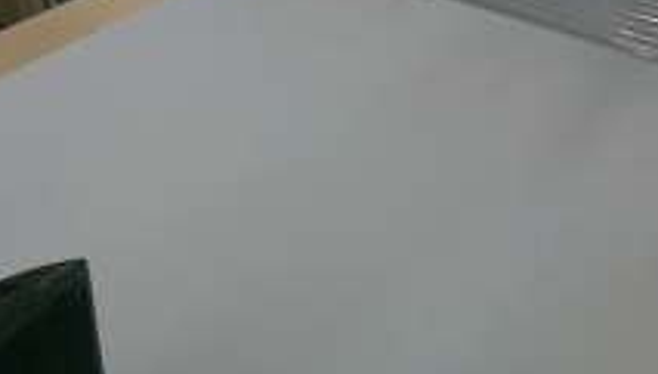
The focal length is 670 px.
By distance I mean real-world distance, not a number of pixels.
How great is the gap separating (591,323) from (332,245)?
10.3cm

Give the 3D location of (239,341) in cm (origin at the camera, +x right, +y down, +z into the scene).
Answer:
(-3.2, 5.5, 23.8)

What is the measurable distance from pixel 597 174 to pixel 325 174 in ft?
0.396

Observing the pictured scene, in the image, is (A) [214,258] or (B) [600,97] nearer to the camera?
(A) [214,258]

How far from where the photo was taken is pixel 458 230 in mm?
272

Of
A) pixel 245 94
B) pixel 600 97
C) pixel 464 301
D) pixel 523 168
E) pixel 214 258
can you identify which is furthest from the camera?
pixel 245 94

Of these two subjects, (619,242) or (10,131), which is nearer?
(619,242)

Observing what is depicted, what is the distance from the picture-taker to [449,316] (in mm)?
239

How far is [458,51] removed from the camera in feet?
1.233

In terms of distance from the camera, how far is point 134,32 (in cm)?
42.1

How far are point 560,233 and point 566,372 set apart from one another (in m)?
0.067

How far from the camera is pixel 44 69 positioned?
394 mm

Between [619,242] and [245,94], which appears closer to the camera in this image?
[619,242]

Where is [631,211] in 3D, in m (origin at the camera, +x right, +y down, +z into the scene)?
(0.127, 0.010, 0.272)

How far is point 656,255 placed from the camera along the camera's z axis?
253 millimetres

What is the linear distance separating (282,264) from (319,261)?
0.048 feet

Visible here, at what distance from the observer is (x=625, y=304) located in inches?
9.30

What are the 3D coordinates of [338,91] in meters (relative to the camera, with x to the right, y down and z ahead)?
(0.006, -0.049, 0.356)

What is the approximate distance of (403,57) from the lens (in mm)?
375

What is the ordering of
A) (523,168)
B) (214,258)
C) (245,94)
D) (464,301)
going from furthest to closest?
(245,94), (523,168), (214,258), (464,301)

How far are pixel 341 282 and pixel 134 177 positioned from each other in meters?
0.117

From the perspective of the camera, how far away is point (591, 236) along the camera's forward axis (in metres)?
0.263

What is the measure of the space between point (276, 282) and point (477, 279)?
0.077 metres
